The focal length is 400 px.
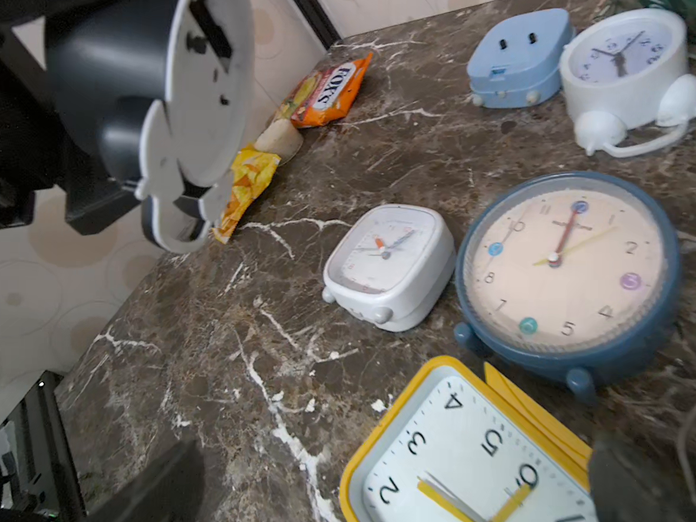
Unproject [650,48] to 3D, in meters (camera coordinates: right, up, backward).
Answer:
(0.225, 0.148, -0.261)

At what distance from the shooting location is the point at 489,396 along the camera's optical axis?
20.0 cm

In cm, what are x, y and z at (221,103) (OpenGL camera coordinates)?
(-5.5, 6.6, -18.0)

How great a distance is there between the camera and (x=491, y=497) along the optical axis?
7.46 inches

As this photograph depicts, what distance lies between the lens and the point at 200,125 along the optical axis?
166 mm

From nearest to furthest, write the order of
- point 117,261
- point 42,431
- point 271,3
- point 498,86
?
point 498,86
point 42,431
point 117,261
point 271,3

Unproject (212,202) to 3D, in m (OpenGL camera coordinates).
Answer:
(-0.060, 0.025, -0.186)

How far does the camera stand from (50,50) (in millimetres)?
134

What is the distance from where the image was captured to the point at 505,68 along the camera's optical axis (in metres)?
0.342

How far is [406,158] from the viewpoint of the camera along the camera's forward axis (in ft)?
1.390

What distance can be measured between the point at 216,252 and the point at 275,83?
381 mm

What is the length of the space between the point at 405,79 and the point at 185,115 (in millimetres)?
428

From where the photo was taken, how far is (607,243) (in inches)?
8.41

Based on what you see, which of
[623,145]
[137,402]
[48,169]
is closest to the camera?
[48,169]

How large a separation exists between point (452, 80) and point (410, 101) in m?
0.057

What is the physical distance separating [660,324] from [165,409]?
17.06 inches

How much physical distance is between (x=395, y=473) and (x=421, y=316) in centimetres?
9.9

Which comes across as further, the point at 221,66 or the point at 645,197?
the point at 645,197

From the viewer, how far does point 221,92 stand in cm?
17.8

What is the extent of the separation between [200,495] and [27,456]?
1.872ft

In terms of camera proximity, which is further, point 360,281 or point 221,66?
point 360,281

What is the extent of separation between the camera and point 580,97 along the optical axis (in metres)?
0.280

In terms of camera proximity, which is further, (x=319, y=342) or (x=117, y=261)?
(x=117, y=261)
